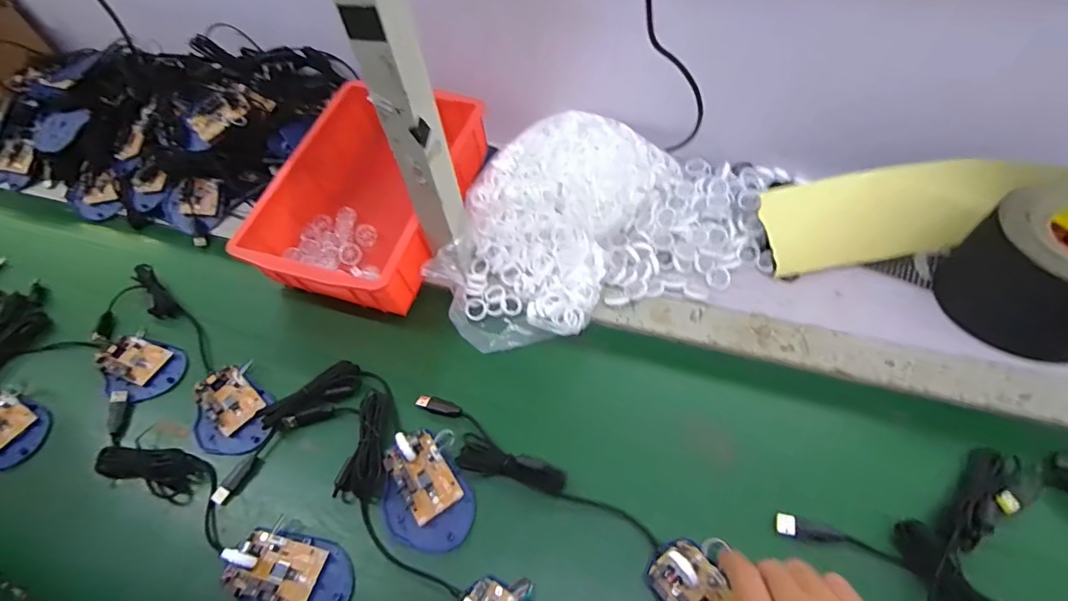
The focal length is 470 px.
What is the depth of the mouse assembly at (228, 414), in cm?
48.7
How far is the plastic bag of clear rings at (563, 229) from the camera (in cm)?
55.1
